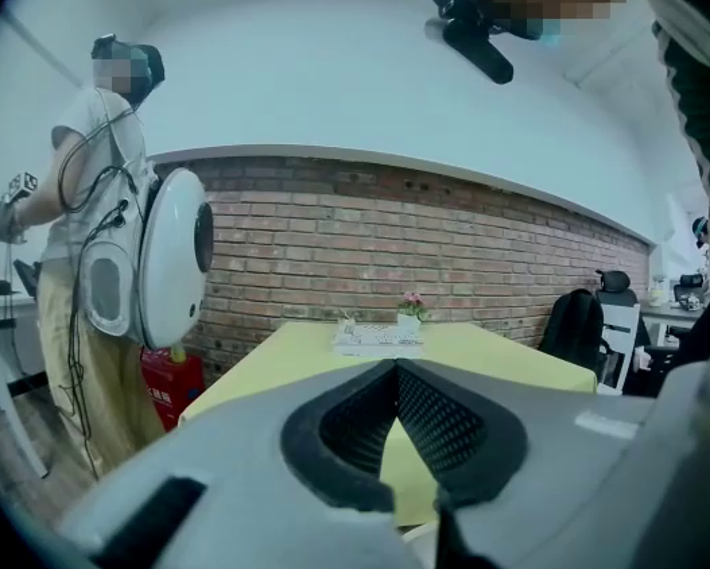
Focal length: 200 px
what's the gap in depth from the spot at pixel x=359, y=143 to the spot at pixel x=429, y=326
Reply in plain English. 13.3 centimetres more distance.
In terms of depth, which comes first from the camera: the spot at pixel x=361, y=436 or the spot at pixel x=342, y=316? Reply in plain English. It's the spot at pixel x=361, y=436.
Along the viewing direction, how far away is the spot at pixel x=247, y=281? Reply in plain English. Around 83.5 centimetres.
Can you measure the spot at pixel x=359, y=143 to the spot at pixel x=410, y=120? Reply in plain English. Around 25.3 centimetres, point to point.
Could you figure out which of the spot at pixel x=410, y=120 and the spot at pixel x=524, y=300 is farther away? Reply in plain English. Probably the spot at pixel x=524, y=300.
